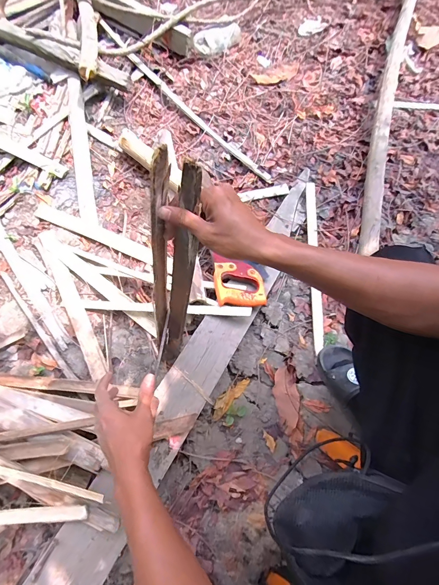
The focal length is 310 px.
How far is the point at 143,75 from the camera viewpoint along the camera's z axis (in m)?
1.153

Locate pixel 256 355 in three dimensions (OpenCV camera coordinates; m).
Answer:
(0.091, 0.152, 0.746)

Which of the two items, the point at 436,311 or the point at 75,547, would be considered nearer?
the point at 436,311

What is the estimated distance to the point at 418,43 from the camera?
116.9 centimetres

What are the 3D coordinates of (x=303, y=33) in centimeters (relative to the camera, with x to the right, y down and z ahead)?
(34.7, -107.3, 127.2)

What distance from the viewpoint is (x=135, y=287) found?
0.819 m

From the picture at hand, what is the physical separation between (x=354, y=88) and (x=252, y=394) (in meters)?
1.101

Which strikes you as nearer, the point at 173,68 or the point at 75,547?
the point at 75,547

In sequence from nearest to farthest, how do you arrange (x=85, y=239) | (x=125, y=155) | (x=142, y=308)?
1. (x=142, y=308)
2. (x=85, y=239)
3. (x=125, y=155)

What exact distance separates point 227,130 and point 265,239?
83.4 cm

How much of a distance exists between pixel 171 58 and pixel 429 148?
0.984 m

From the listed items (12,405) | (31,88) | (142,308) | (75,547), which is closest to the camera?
(75,547)

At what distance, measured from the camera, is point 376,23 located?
1233mm

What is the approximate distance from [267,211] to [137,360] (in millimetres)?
526

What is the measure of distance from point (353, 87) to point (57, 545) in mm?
1478

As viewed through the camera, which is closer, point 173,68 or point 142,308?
point 142,308

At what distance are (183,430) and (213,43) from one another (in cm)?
136.9

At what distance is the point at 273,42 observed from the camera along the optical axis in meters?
1.228

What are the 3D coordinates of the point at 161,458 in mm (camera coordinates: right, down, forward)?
(-109, 311, 574)

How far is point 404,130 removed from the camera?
1014mm

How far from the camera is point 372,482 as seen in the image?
411 mm

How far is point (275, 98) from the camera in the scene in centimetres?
108.0

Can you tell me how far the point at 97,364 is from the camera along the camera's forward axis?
0.722 meters
